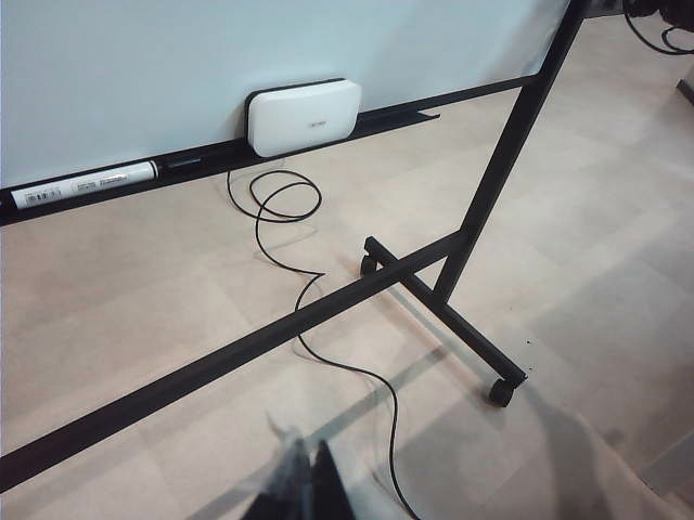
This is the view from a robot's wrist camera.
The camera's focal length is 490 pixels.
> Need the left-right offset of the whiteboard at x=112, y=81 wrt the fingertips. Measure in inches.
Looks like 7.0 inches left.
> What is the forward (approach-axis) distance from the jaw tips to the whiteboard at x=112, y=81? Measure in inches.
Approx. 12.8 inches.
